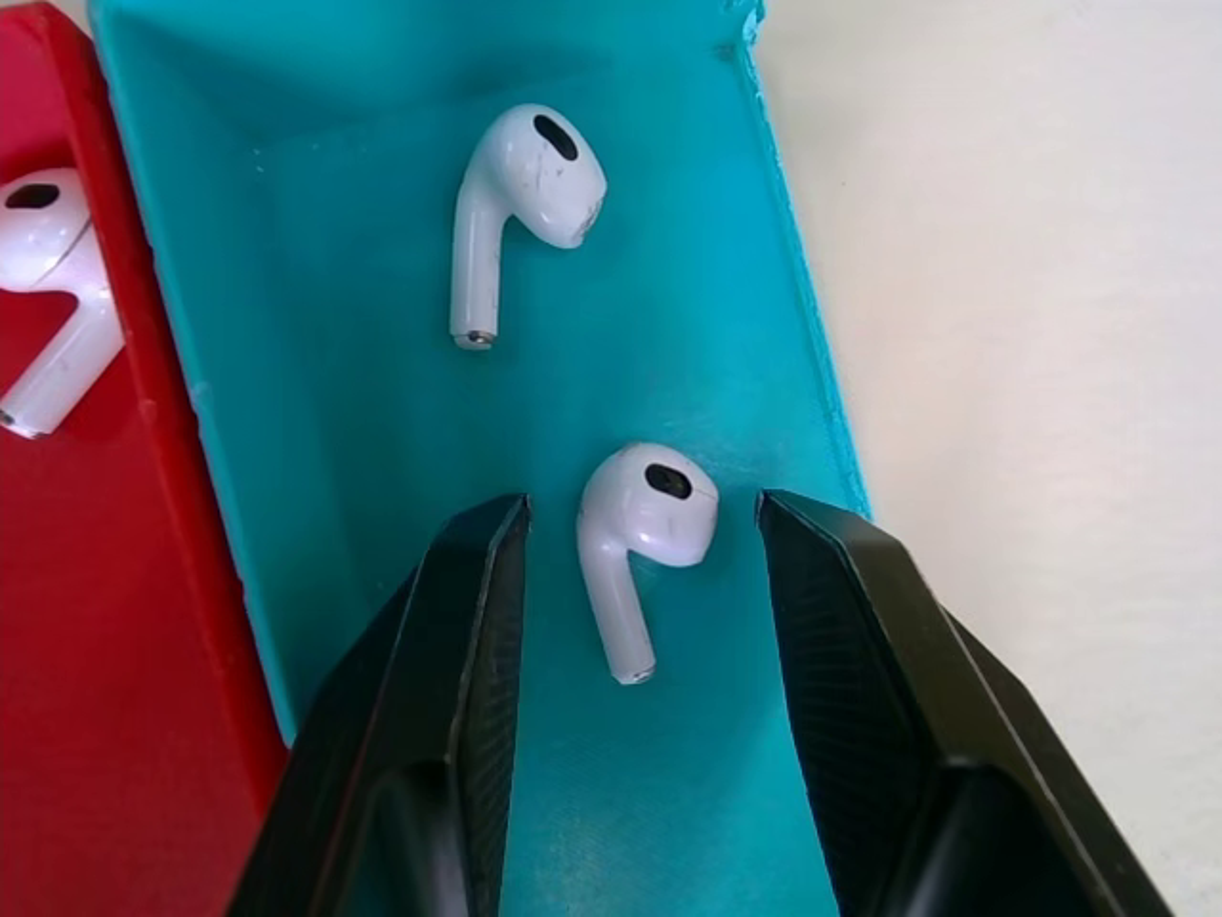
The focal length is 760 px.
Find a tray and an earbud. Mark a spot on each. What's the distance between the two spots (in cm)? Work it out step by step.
Tray: at (298, 134), depth ≈ 10.6 cm
Earbud: at (537, 172), depth ≈ 9.8 cm
Difference in the image plane ≈ 3.5 cm
Depth difference = 10.6 - 9.8 = 0.8 cm
Distance = √(difference in the image plane² + depth difference²) = √(3.5² + 0.8²) = 3.6 cm
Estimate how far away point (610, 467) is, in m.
0.10
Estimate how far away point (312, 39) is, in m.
0.09
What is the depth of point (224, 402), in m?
0.08
